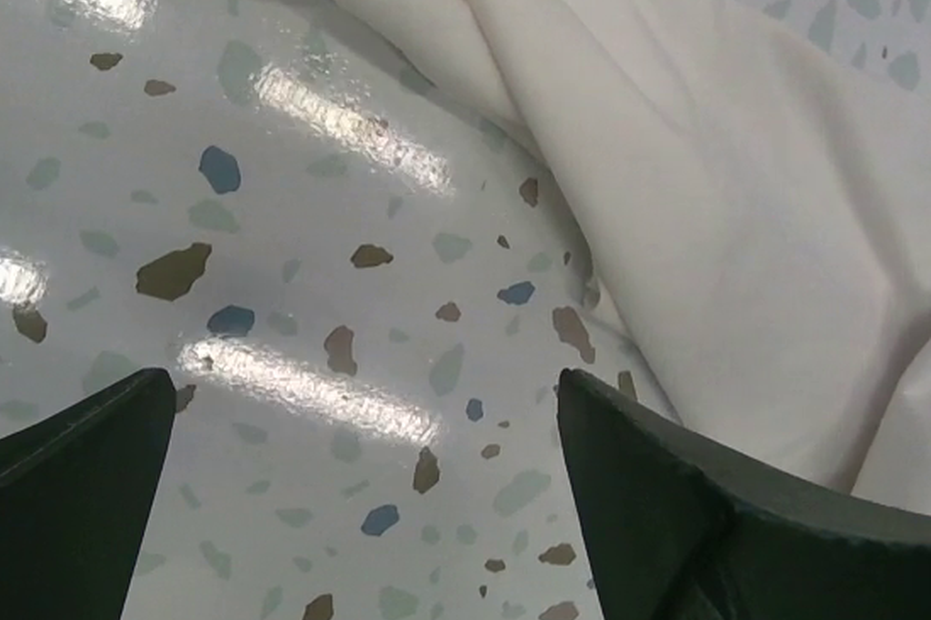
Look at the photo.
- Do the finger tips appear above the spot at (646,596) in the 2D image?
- Yes.
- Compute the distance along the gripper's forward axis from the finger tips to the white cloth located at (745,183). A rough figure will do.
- 14 cm along the approach axis.
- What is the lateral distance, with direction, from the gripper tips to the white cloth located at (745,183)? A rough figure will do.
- Something like 16 cm to the right.
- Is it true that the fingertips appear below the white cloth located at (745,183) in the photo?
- Yes.
